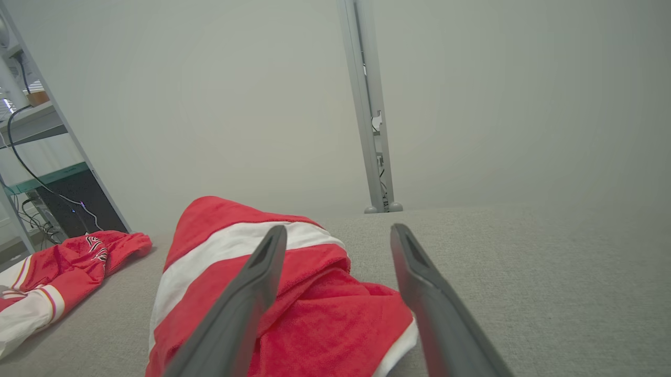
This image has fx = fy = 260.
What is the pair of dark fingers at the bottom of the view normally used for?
They are used for gripping and picking things up.

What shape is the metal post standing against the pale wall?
Long, straight and narrow

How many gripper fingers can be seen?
There are two gripper fingers.

How far apart, point to point, are the garment at (325,314) and pixel (135,243) in cm?
roughly 45.9cm

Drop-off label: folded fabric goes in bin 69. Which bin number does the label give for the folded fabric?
The label says bin 69.

